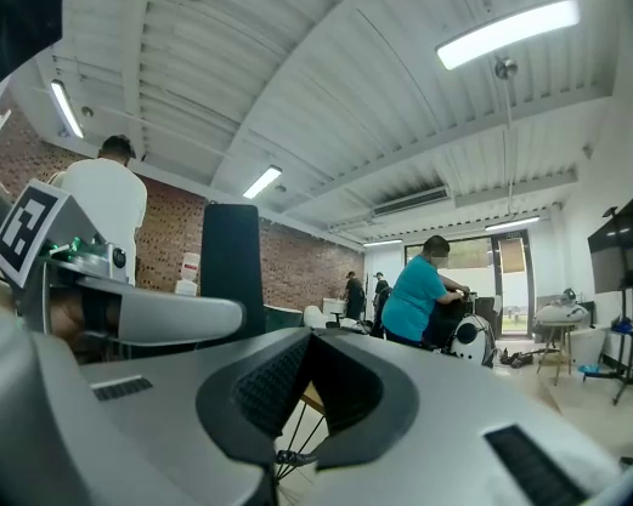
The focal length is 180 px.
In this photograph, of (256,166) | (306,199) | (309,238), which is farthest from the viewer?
(309,238)

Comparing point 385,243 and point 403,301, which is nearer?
point 403,301

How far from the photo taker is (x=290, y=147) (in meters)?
2.339

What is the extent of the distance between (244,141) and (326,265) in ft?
11.891

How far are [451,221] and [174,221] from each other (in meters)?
6.042

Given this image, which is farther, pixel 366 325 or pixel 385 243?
pixel 385 243

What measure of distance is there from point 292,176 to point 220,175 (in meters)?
1.285

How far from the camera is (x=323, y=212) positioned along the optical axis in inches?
170.48

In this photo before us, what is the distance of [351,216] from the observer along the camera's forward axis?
4.368 meters

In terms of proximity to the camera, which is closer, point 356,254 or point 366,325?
point 366,325

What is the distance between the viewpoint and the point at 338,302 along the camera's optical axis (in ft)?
14.232

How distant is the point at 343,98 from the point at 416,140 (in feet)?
3.454

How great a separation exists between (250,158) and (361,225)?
277.5cm

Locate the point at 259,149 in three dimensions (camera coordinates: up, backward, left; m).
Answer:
(1.512, -2.388, 0.840)

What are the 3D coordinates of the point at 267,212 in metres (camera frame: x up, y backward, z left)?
(0.922, -4.092, 1.126)

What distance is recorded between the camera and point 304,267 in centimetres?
460.6

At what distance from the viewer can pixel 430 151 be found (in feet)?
5.853

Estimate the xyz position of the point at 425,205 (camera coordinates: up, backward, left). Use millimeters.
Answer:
(771, -2762, -1837)

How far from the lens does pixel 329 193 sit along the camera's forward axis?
310.2 centimetres

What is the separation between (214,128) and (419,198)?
130.28 inches

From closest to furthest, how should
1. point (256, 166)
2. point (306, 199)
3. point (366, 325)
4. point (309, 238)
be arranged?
point (366, 325), point (256, 166), point (306, 199), point (309, 238)

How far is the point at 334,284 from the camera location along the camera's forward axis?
518.1cm

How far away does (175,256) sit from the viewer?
9.197 feet
